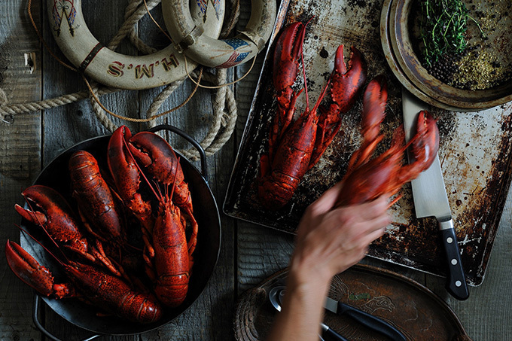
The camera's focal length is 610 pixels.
<question>How long is the chef's knife at (435, 202)? Measure in centimetres. Round it.</question>
<answer>31 cm</answer>
<question>open gripper how much for the chef's knife at (435, 202)? Measure in centimetres. Round it.</question>
<answer>5 cm</answer>
<question>Give the depth of the chef's knife at (435, 202) relative to the camera. Measure in centimetres. Round it.</question>
<answer>88 cm</answer>
